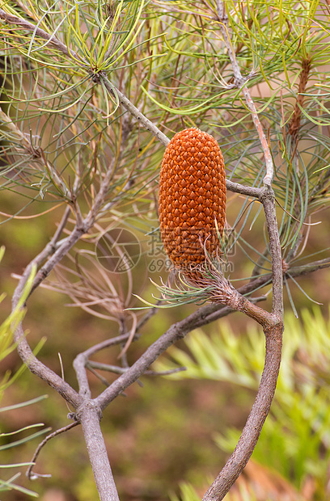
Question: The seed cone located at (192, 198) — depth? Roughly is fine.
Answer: 58 cm

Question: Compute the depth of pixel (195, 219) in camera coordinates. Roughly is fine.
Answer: 58 cm

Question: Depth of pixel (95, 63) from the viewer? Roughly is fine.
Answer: 62 cm

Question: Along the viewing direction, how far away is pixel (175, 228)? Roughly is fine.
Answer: 59 cm

